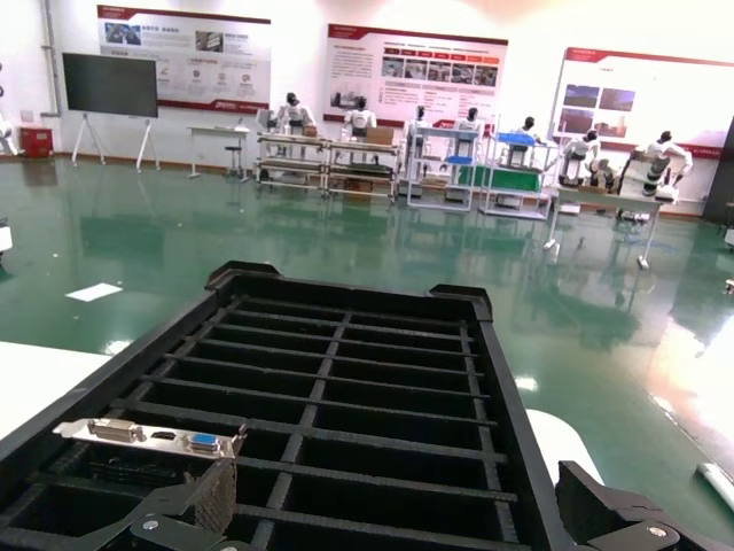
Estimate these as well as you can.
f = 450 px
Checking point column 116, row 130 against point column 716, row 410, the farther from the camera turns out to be point column 116, row 130.
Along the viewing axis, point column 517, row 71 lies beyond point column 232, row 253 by two hundred thirty-eight centimetres.
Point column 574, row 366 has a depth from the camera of two hundred forty-five centimetres.
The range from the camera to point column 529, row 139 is five hundred eighty-one centimetres.
